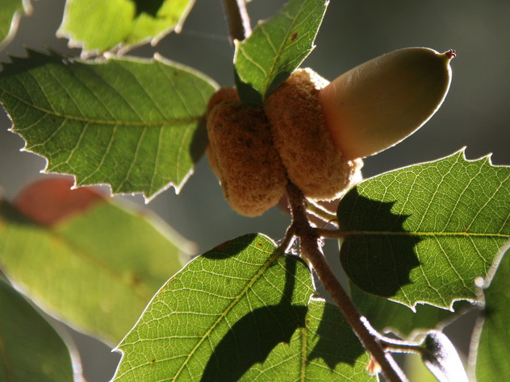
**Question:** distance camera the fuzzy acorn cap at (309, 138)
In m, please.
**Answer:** 0.19 meters.

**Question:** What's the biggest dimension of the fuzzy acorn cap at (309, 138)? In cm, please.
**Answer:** 2 centimeters.

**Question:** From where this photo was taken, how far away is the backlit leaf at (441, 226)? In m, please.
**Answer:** 0.19 meters.

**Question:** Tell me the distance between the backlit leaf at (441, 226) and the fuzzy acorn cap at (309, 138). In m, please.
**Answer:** 0.03 meters.

